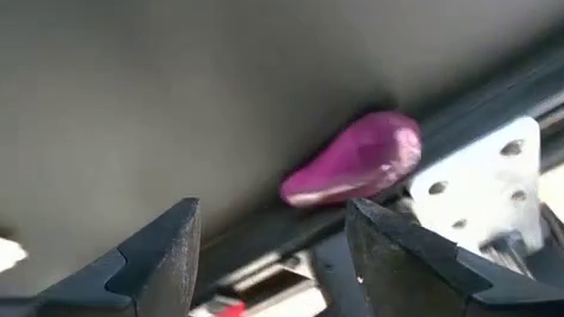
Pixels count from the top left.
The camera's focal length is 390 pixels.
From the lens, the spot at pixel (78,240) is about 0.16 m away.
The camera sees the white metal bracket @ (489,179) at a depth of 0.18 m.
The spot at pixel (293,286) is at a depth of 0.21 m.
In this image, the spot at pixel (402,101) is behind the spot at pixel (49,125) by roughly 0.04 m.
From the lens, the spot at pixel (273,294) is about 0.21 m away.
The range from the camera to the spot at pixel (213,276) is 0.19 m.
